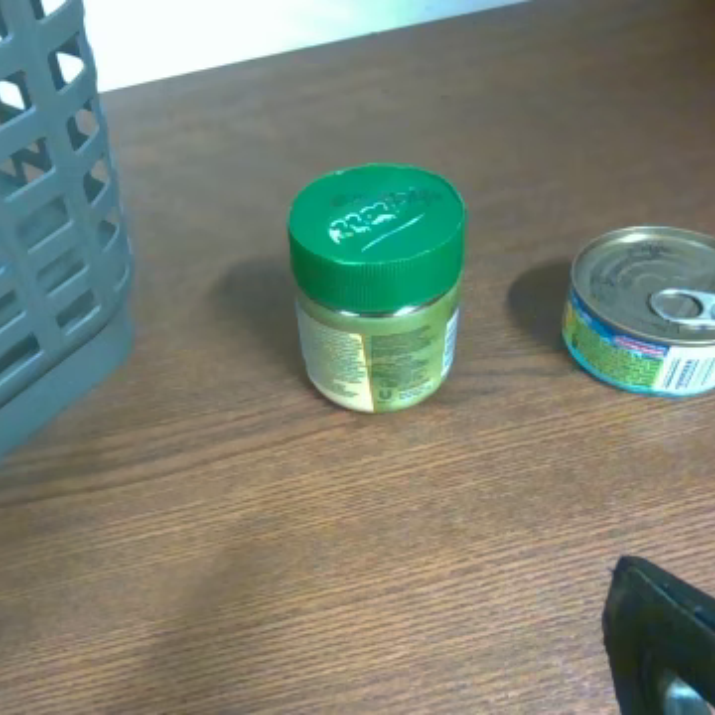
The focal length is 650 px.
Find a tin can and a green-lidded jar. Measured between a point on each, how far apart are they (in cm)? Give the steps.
Tin can: pixel (672, 296), depth ≈ 26.4 cm
Green-lidded jar: pixel (376, 221), depth ≈ 23.7 cm
Gap across the image ≈ 12.9 cm
Depth gap = 26.4 - 23.7 = 2.7 cm
Total distance = √(gap across the image² + depth gap²) = √(12.9² + 2.7²) = 13.2 cm
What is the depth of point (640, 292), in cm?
26.8
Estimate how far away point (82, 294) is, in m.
0.284
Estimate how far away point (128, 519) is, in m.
0.260
